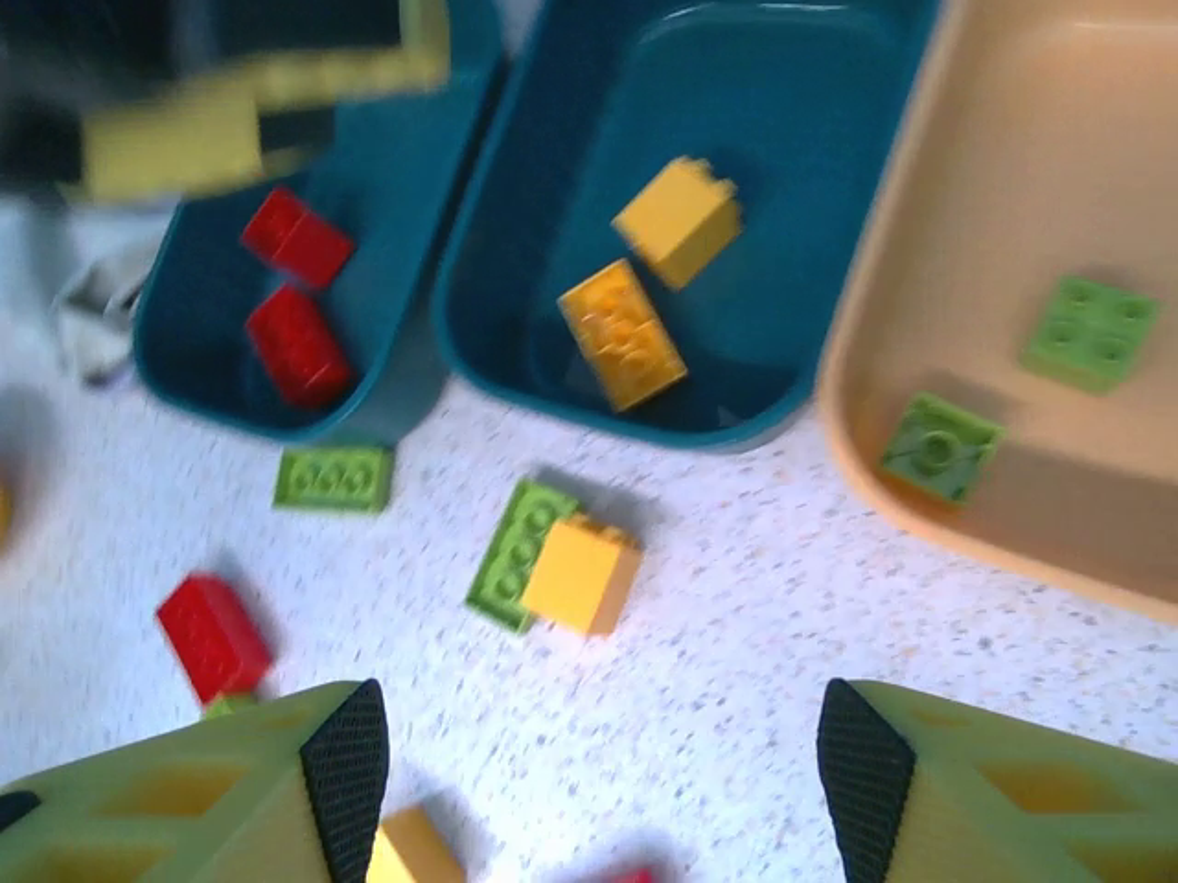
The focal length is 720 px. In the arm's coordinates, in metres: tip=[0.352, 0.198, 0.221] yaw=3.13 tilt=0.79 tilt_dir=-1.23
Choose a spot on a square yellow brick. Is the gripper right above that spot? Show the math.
Square yellow brick: pixel (681, 221)
Spot straight below the gripper: (777, 671)
Error right in the picture ≈ -0.021 m
Error up in the picture ≈ 0.183 m
Picture right, in the arm's axes = (cos(yaw), sin(yaw)) = (cos(3.13), sin(3.13)) = (-1.000, 0.012)
Picture up, in the arm's axes = (-sin(yaw), cos(yaw)) = (-0.012, -1.000)
Move = error right × picture right + error up × picture up = -0.021 × (-1.000, 0.012) + 0.183 × (-0.012, -1.000) = (0.019, -0.183) m
Target = tip + move = (0.352, 0.198) + (0.019, -0.183) = (0.371, 0.015) m
Distance to move = √(0.019² + (-0.183)²) = 0.184 m
Lined up (within 0.02 m)? 0.184 ≥ 0.02, so no
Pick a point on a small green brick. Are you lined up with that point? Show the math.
Small green brick: pixel (538, 506)
Spot straight below the gripper: (777, 671)
Error right in the picture ≈ -0.098 m
Error up in the picture ≈ 0.071 m
Picture right, in the arm's axes = (cos(yaw), sin(yaw)) = (cos(3.13), sin(3.13)) = (-1.000, 0.012)
Picture up, in the arm's axes = (-sin(yaw), cos(yaw)) = (-0.012, -1.000)
Move = error right × picture right + error up × picture up = -0.098 × (-1.000, 0.012) + 0.071 × (-0.012, -1.000) = (0.097, -0.072) m
Target = tip + move = (0.352, 0.198) + (0.097, -0.072) = (0.449, 0.126) m
Distance to move = √(0.097² + (-0.072)²) = 0.121 m
Lined up (within 0.02 m)? 0.121 ≥ 0.02, so no
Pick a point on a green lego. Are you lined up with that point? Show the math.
Green lego: pixel (1086, 344)
Spot straight below the gripper: (777, 671)
Error right in the picture ≈ 0.117 m
Error up in the picture ≈ 0.109 m
Picture right, in the arm's axes = (cos(yaw), sin(yaw)) = (cos(3.13), sin(3.13)) = (-1.000, 0.012)
Picture up, in the arm's axes = (-sin(yaw), cos(yaw)) = (-0.012, -1.000)
Move = error right × picture right + error up × picture up = 0.117 × (-1.000, 0.012) + 0.109 × (-0.012, -1.000) = (-0.118, -0.108) m
Target = tip + move = (0.352, 0.198) + (-0.118, -0.108) = (0.234, 0.090) m
Distance to move = √((-0.118)² + (-0.108)²) = 0.160 m
Lined up (within 0.02 m)? 0.160 ≥ 0.02, so no
